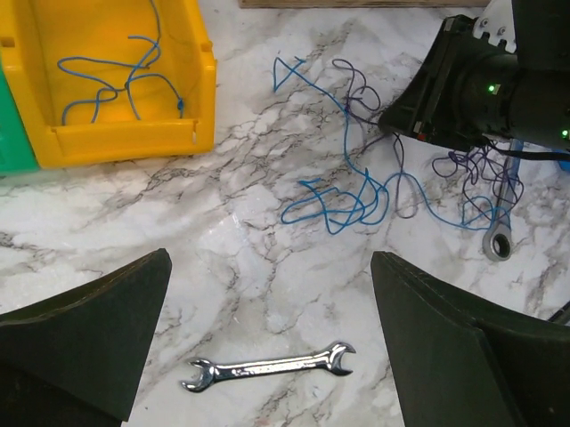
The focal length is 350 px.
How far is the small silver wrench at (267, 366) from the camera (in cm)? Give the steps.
Real size ≈ 12.1 cm
Opposite edges: (200, 374), (340, 358)
Size in the image = √((340 − 200)² + (374 − 358)²) = 141 px
Distance = focal length × real size ÷ size in the image = 350 × 12.1 ÷ 141 = 30.0 cm
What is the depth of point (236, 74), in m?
0.335
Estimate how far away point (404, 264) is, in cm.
12.5
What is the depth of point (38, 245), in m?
0.246
